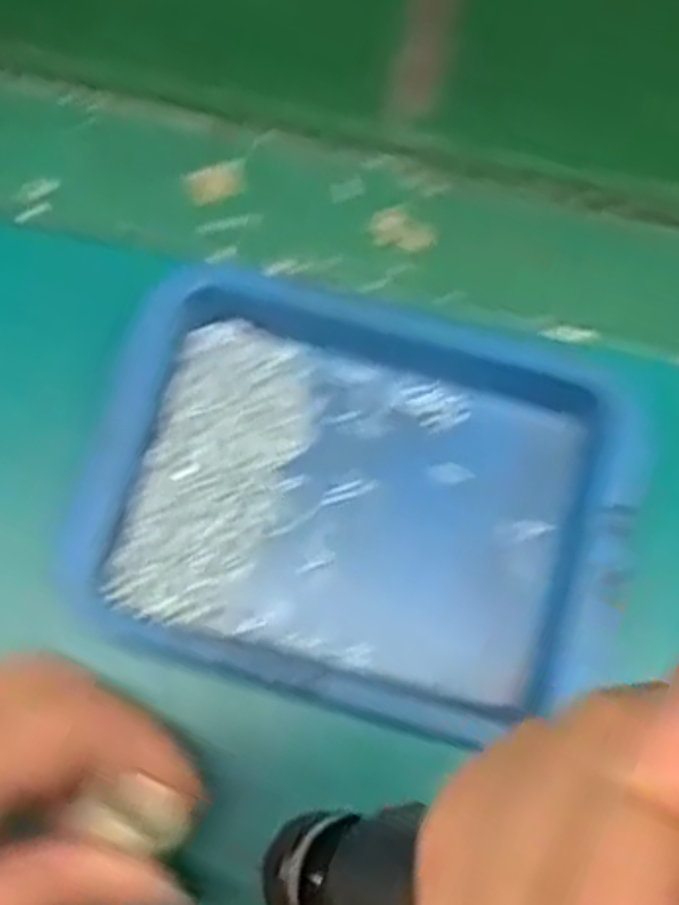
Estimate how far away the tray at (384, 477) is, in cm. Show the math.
Opposite edges: (97, 433), (621, 582)
Physical span ≈ 16.7 cm
Span in the image = sqrt((621 - 97)^2 + (582 - 433)^2) = 545 px
Focal length ≈ 1190 px
Depth = focal length * physical span / span in the image = 1190 * 16.7 / 545 = 36.5 cm
